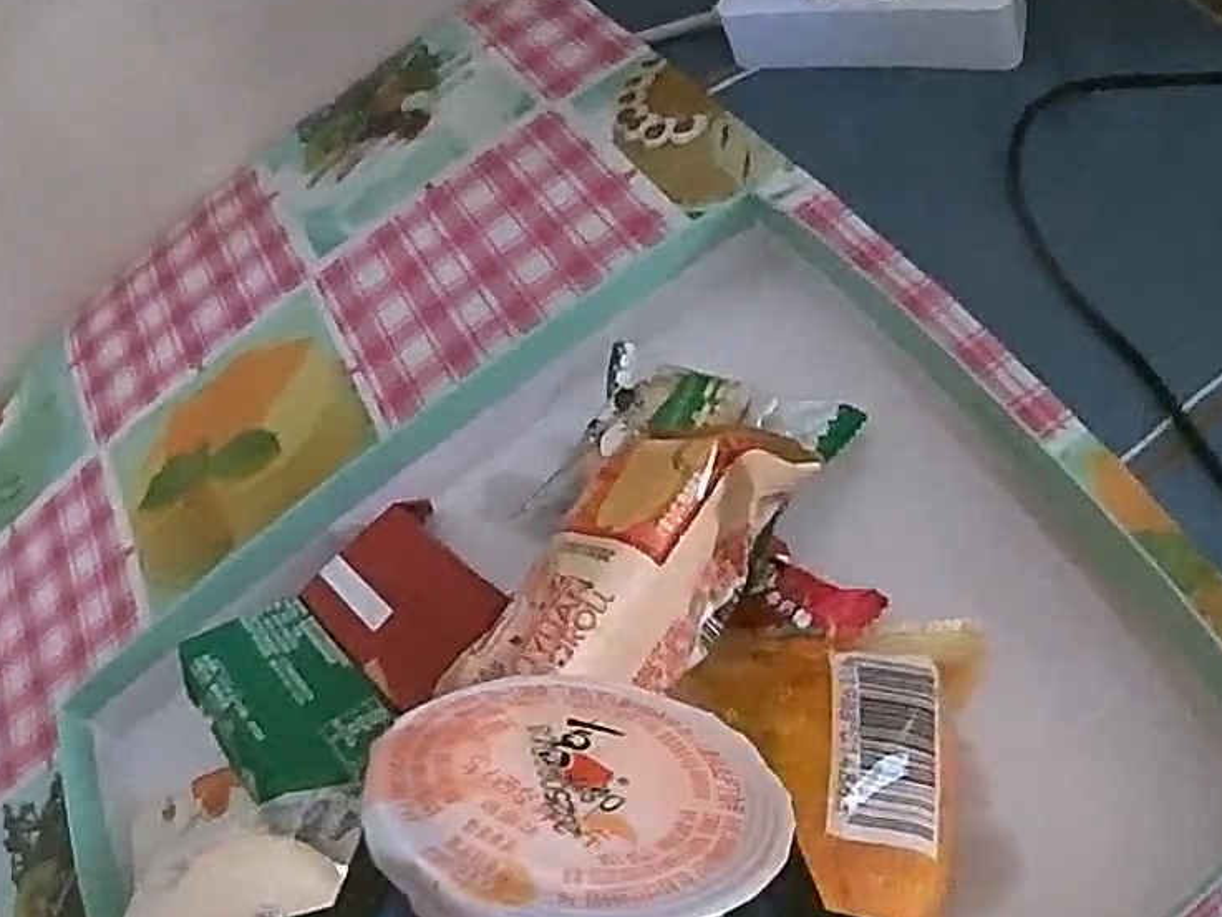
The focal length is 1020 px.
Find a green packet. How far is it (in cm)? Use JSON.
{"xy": [294, 715], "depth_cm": 26.1}
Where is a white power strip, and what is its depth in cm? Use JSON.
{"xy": [957, 12], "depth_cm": 29.6}
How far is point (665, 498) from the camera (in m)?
0.210
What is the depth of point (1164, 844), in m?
0.192
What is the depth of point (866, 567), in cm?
25.1
